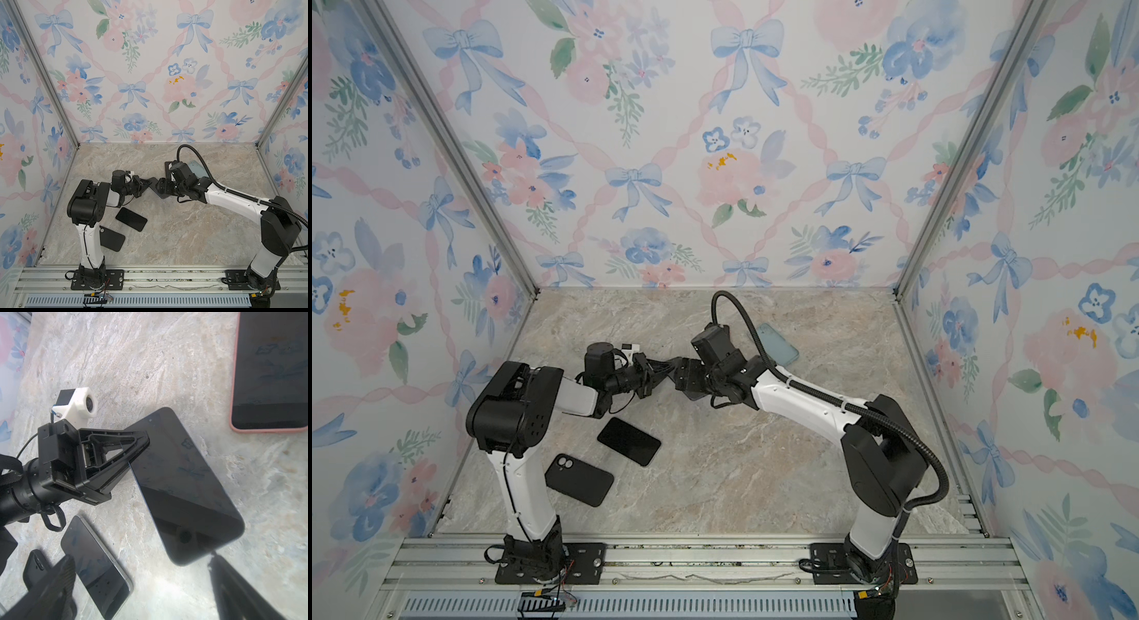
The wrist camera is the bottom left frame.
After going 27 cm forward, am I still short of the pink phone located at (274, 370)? no
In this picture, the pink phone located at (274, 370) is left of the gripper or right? right
